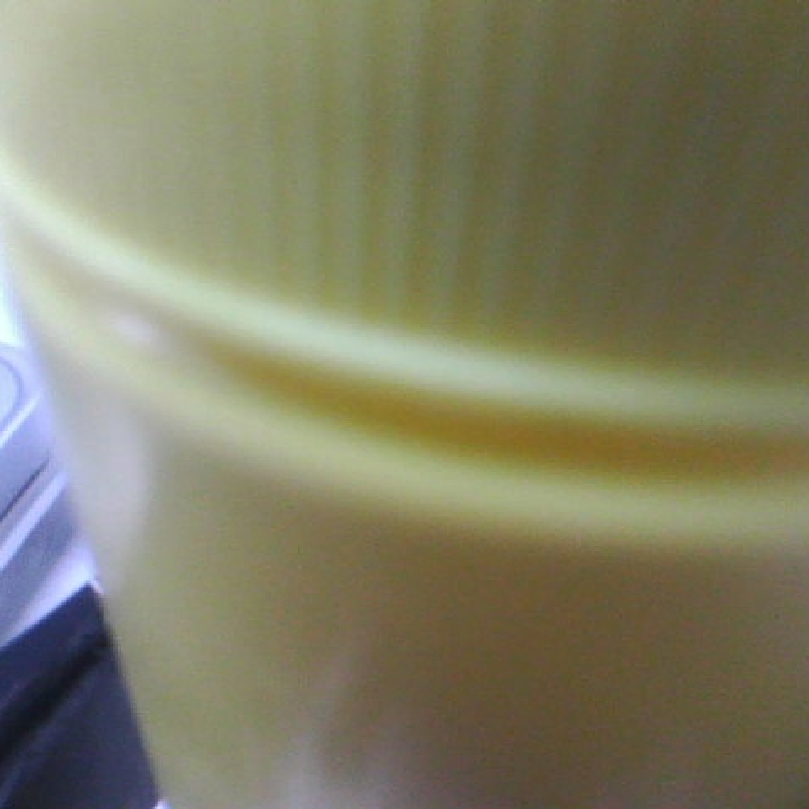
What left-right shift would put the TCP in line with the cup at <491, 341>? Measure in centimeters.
right 1.3 cm
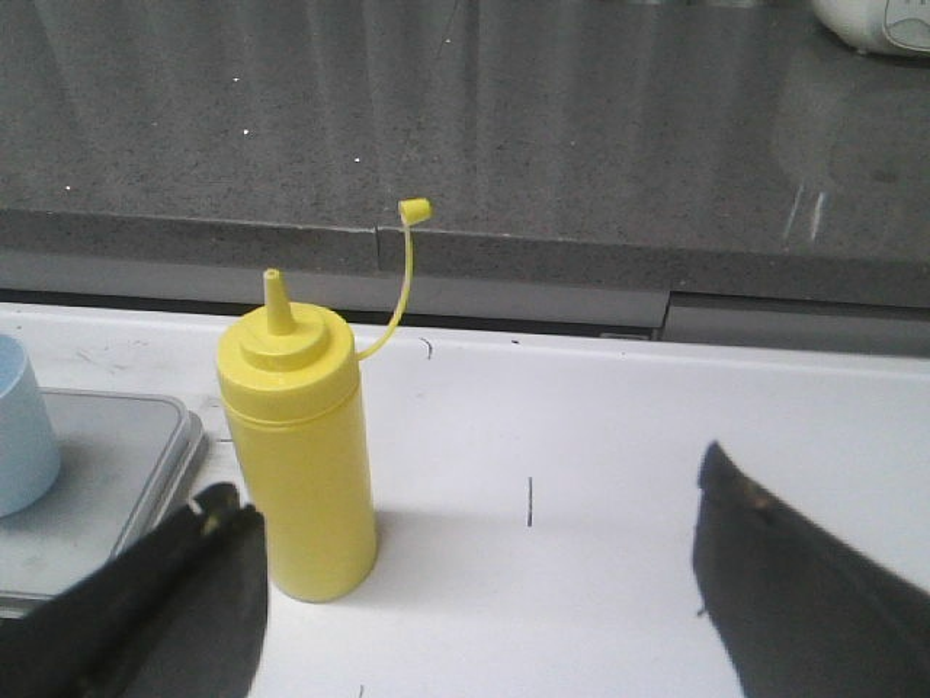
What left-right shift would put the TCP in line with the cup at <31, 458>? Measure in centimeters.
left 23.6 cm
